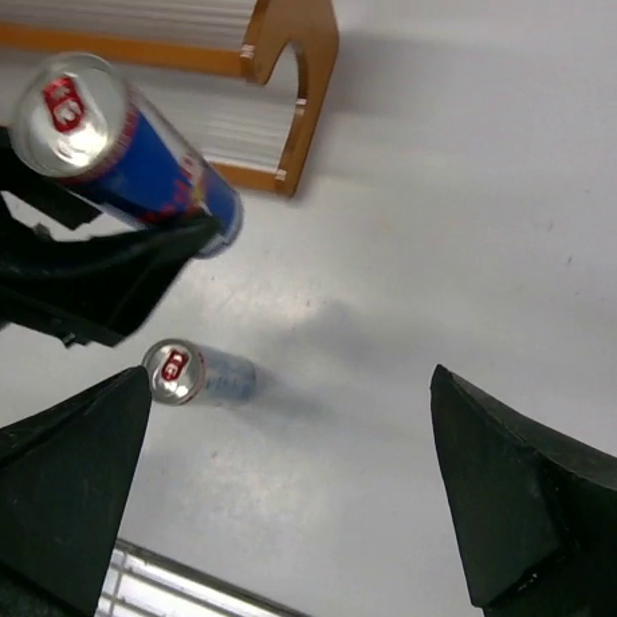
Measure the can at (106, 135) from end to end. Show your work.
Physical size ~ 12.9 cm
Endpoints: (25, 91), (241, 209)
Size in pixels = sqrt((241 - 25)**2 + (209 - 91)**2) = 246 px
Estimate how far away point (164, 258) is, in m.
0.27
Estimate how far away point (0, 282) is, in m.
0.20
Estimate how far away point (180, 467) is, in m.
0.53
